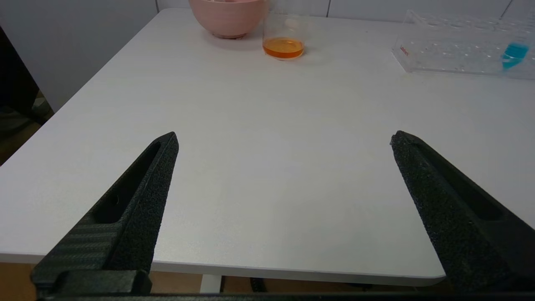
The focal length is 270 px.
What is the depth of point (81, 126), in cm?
31.8
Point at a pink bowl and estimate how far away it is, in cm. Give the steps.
Pixel: (231, 18)
Opposite edges: (197, 19), (261, 19)
Apparent size = 261 - 197 = 64 px
True size ≈ 11.5 cm
Depth = focal length * true size / apparent size = 270 * 11.5 / 64 = 48.5 cm
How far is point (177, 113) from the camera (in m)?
0.343
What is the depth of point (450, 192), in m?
0.084
